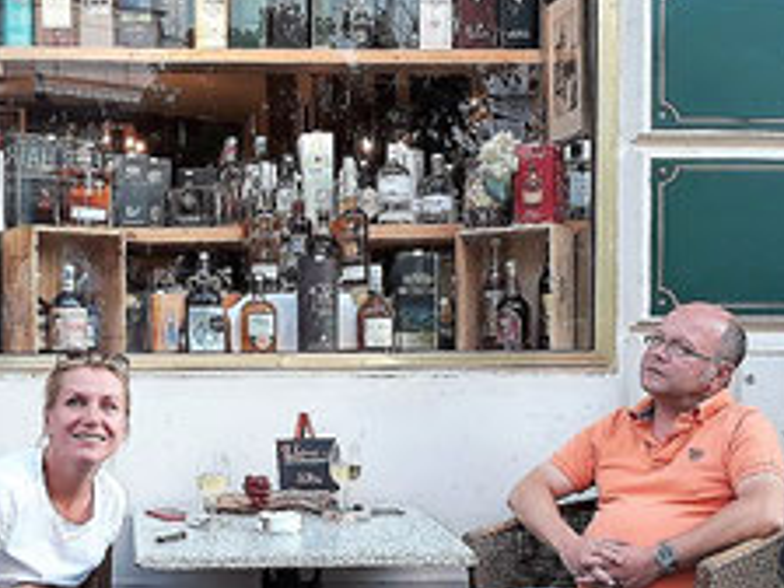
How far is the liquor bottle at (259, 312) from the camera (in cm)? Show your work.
Opposite edges: (258, 274), (258, 353)
True size: about 24.6 cm
Apparent size = 353 - 274 = 79 px
Focal length: about 1580 px
Depth = focal length * true size / apparent size = 1580 * 24.6 / 79 = 492.0 cm
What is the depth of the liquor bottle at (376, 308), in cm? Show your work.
Opposite edges: (376, 265), (376, 351)
True size: about 26.9 cm
Apparent size = 351 - 265 = 86 px
Depth = focal length * true size / apparent size = 1580 * 26.9 / 86 = 494.2 cm
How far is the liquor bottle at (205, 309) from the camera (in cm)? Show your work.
Opposite edges: (203, 252), (208, 353)
True size: about 31.7 cm
Apparent size = sqrt((208 - 203)^2 + (353 - 252)^2) = 101 px
Depth = focal length * true size / apparent size = 1580 * 31.7 / 101 = 495.9 cm
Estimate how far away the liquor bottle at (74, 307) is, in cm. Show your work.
Opposite edges: (70, 261), (70, 354)
True size: about 28.9 cm
Apparent size = 354 - 261 = 93 px
Depth = focal length * true size / apparent size = 1580 * 28.9 / 93 = 491.0 cm
